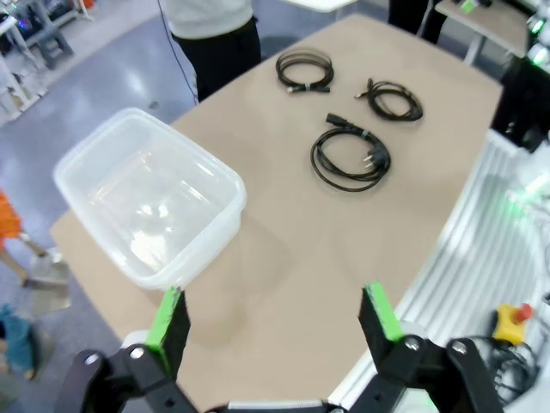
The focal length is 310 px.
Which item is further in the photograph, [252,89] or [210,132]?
[252,89]

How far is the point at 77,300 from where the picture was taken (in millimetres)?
1359

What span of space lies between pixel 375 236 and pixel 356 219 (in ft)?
0.149

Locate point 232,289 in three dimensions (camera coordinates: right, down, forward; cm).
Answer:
(-6.7, 12.1, 47.5)

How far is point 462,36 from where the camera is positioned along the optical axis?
2412mm

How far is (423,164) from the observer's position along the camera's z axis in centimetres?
59.8

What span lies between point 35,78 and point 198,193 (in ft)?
11.728

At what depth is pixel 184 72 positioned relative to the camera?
2.234m

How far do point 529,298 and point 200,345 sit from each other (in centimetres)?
76.9

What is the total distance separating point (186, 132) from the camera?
0.654m

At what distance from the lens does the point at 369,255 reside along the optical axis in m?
0.500

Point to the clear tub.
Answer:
[233,193]

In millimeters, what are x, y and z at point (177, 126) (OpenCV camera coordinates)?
(-222, -193, 667)

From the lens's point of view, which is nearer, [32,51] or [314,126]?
[314,126]

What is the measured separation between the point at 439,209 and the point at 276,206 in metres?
0.315

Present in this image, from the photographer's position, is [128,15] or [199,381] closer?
[199,381]

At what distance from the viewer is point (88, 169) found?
52.5 cm

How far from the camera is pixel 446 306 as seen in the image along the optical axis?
1.928 feet
